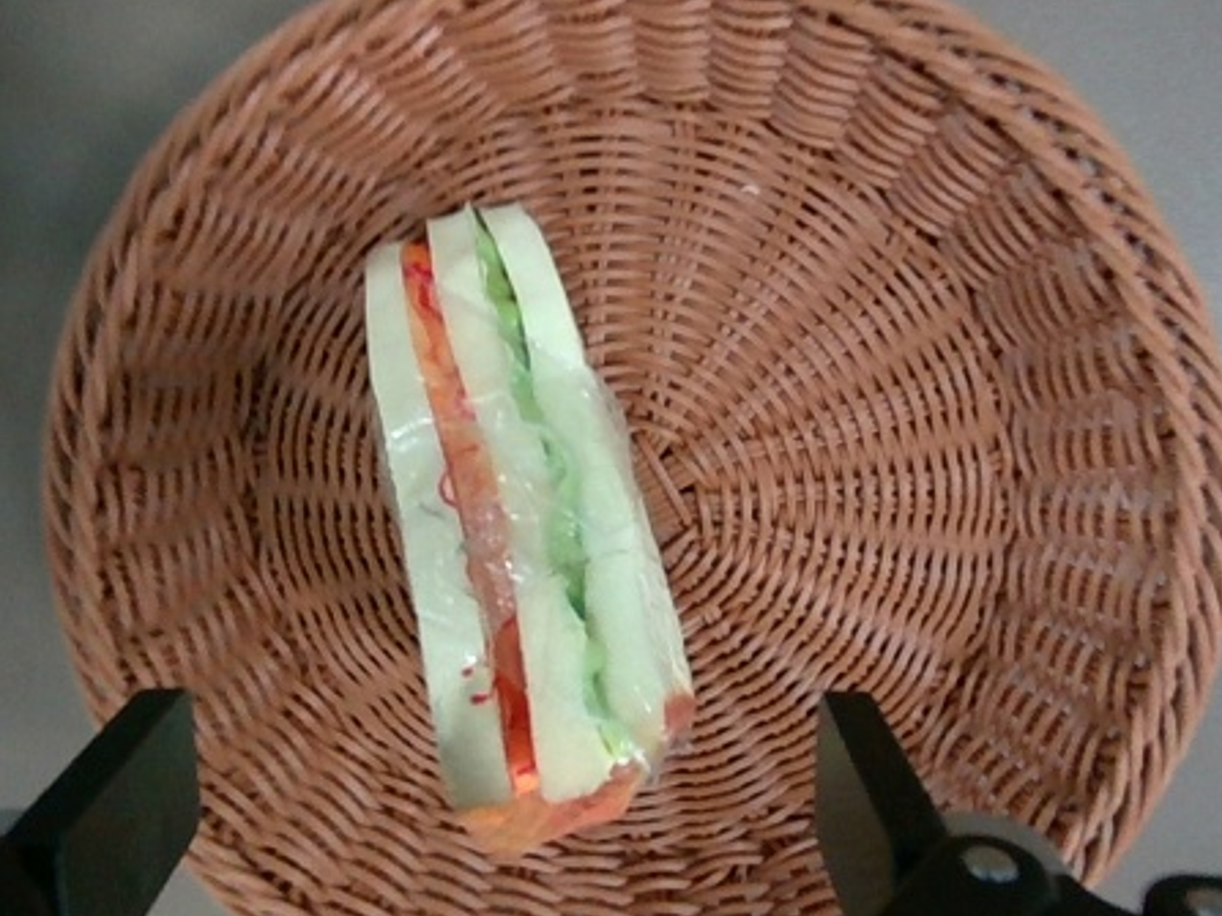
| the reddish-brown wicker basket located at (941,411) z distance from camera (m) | 0.287 |
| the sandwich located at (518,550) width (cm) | 5.0 |
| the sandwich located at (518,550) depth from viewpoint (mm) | 211 |
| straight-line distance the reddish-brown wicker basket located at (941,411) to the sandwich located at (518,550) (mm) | 135 |
